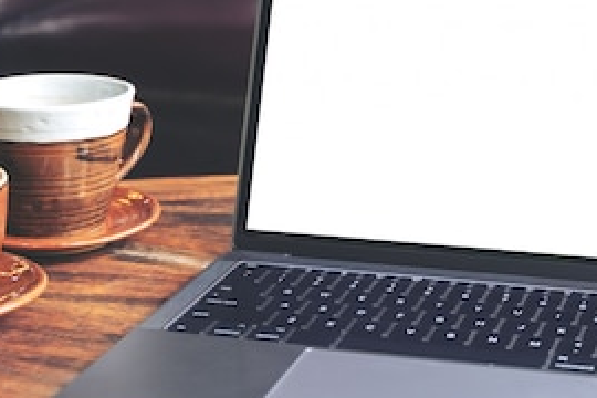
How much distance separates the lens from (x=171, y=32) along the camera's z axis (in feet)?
5.39

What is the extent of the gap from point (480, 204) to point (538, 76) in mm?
86

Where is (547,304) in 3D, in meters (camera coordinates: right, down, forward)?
(0.14, 0.06, 0.77)

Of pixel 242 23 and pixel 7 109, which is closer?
pixel 7 109

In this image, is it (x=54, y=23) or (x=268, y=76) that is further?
(x=54, y=23)

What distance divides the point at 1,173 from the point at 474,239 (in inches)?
10.8

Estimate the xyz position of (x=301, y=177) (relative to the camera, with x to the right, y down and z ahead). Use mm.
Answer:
(2, -13, 876)

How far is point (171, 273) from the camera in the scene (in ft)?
2.83

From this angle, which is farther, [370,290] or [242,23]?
[242,23]

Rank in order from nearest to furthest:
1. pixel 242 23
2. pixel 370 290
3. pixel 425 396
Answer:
pixel 425 396 < pixel 370 290 < pixel 242 23

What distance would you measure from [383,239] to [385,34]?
13 cm

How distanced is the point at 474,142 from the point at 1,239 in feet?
0.94

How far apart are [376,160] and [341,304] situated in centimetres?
12

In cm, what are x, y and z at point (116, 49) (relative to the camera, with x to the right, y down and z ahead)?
(-21, -17, 163)

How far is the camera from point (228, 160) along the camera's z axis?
158 centimetres

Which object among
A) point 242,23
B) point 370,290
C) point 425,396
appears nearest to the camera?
point 425,396

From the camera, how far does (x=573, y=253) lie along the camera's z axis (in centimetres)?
81

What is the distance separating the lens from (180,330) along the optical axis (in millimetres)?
747

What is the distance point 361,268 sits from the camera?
0.84 metres

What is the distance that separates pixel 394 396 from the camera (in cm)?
65

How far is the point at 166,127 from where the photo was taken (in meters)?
1.61

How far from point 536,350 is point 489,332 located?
1.3 inches

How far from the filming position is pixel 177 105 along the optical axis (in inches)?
62.8
